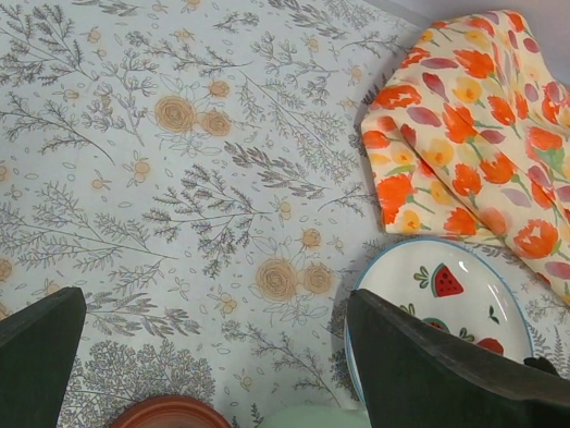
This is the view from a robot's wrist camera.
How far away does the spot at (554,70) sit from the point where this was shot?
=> 69.2 centimeters.
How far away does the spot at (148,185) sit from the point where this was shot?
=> 40.5 centimeters.
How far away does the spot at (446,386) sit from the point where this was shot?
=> 8.9 centimeters.
